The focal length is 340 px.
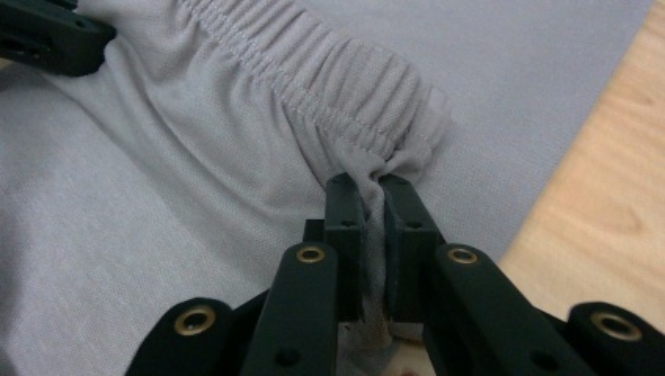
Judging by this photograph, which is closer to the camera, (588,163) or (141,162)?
(141,162)

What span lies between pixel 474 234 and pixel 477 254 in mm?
31

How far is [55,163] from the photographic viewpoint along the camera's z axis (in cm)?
10.5

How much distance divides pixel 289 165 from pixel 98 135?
6.8cm

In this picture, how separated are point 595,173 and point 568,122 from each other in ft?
0.073

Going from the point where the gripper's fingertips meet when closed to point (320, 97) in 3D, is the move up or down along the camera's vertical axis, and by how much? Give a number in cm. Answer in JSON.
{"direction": "up", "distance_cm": 3.4}

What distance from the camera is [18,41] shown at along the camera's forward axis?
99 millimetres

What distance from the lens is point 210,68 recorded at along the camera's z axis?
110 mm

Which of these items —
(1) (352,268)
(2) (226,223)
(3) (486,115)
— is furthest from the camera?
(3) (486,115)

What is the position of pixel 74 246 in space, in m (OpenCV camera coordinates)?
(-0.070, 0.016, 0.093)

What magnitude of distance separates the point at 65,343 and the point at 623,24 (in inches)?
10.22

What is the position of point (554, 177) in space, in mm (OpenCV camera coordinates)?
(80, -4, 122)

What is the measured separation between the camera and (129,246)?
9.4 cm

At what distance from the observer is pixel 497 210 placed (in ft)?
0.337

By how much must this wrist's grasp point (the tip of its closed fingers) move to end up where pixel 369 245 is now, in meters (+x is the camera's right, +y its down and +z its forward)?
(0.001, 0.009, -0.022)

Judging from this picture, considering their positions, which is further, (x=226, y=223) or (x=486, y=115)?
(x=486, y=115)

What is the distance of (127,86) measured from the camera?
0.113 metres

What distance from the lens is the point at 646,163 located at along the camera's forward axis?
0.135 meters

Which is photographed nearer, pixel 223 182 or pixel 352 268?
pixel 352 268

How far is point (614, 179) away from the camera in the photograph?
0.131 m

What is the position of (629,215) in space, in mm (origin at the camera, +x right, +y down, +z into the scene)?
(109, 10, 124)

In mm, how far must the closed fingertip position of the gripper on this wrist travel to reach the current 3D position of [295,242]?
27

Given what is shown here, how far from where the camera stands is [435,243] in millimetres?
75

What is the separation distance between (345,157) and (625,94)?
0.141 meters

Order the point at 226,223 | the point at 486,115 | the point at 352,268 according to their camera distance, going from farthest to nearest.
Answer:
the point at 486,115, the point at 226,223, the point at 352,268

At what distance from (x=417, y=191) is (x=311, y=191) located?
0.111 feet

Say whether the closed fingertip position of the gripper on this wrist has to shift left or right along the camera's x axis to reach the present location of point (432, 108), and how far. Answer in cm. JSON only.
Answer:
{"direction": "right", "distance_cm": 2.5}
